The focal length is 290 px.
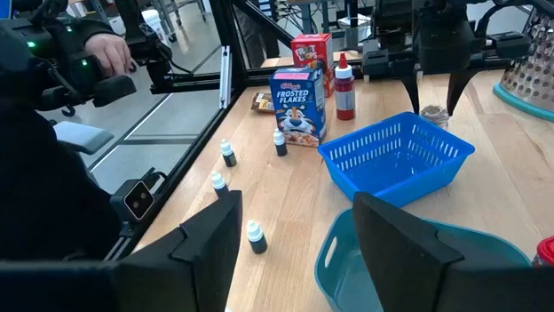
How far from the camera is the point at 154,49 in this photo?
754 millimetres

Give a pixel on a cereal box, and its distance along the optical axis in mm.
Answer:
(296, 102), 446 mm

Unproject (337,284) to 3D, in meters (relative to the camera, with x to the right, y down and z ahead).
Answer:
(0.061, 0.129, 0.289)

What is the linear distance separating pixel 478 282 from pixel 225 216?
59 millimetres

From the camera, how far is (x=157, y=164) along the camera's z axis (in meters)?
2.03

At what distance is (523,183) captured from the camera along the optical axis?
1.153ft

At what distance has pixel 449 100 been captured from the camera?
15.51 inches

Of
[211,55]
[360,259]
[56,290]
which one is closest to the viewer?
[56,290]

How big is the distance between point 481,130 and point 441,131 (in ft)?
0.42

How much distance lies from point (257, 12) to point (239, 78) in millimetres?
159

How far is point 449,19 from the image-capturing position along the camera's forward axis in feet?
1.01

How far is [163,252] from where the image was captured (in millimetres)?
62

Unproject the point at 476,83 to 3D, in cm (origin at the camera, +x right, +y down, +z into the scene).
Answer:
(37.8, -13.8, 54.6)

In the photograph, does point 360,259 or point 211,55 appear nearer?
point 360,259

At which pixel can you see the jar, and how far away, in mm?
[432, 116], 411 mm

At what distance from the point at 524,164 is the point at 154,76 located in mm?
842

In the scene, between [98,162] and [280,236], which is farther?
[98,162]

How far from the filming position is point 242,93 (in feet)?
2.35

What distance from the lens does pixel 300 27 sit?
1.99m
